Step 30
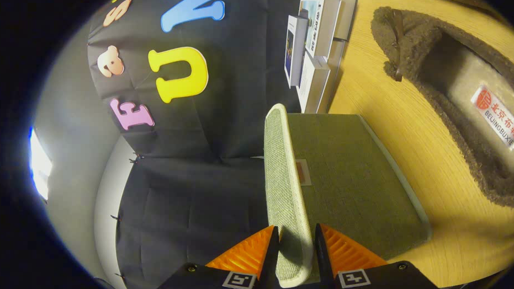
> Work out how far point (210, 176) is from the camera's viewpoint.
Roughly 1049mm
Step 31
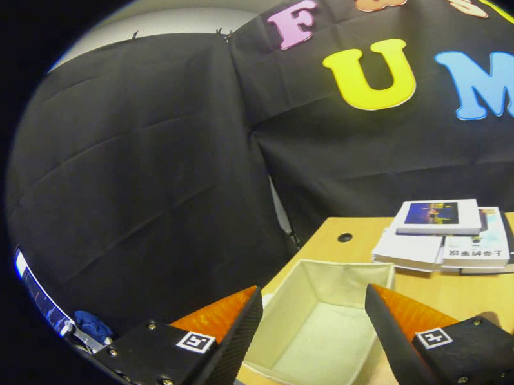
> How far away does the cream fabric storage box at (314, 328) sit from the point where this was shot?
Roughly 357mm
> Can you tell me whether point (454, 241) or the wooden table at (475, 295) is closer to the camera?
The wooden table at (475, 295)
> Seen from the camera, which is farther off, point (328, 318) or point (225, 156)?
Point (225, 156)
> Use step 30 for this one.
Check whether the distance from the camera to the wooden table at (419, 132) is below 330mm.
Yes
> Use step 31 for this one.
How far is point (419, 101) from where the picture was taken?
Roughly 493mm
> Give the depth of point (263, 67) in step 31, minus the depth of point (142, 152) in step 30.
-386mm
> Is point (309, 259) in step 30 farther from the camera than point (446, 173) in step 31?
No
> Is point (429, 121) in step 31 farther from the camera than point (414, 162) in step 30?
Yes
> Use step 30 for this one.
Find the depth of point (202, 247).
Roughly 740mm
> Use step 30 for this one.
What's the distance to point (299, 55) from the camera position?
Roughly 414mm
